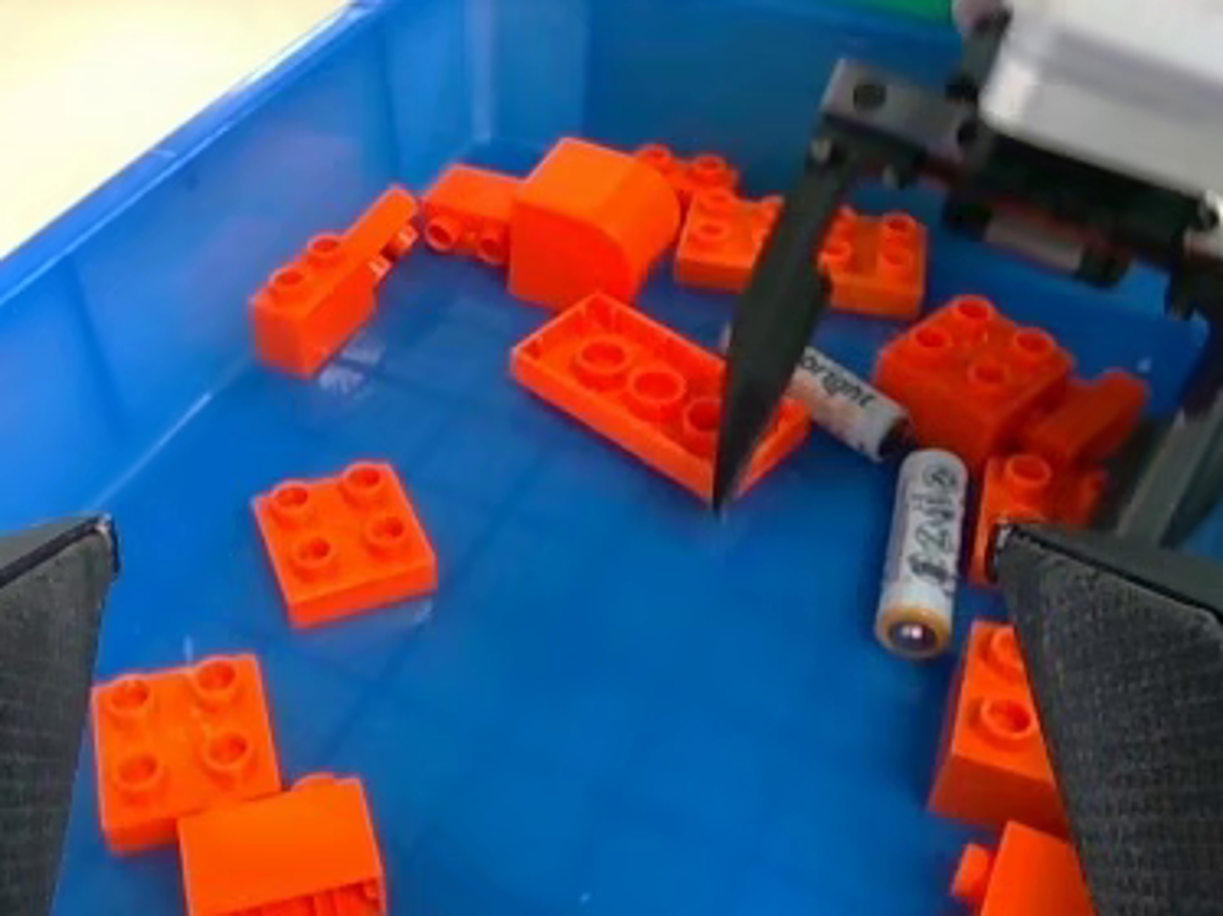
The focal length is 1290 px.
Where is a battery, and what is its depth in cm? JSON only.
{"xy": [920, 574], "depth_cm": 23.8}
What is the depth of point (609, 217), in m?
0.30
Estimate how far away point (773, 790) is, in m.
0.22
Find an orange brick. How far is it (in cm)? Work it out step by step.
Pixel: (282, 868)
Opposite edges: (188, 888), (375, 840)
Apparent size = √((375 − 188)² + (888 − 840)²) = 193 px
True size ≈ 3.0 cm
Distance = focal length × true size ÷ apparent size = 1290 × 3.0 ÷ 193 = 20.1 cm
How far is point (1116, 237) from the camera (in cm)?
21.9
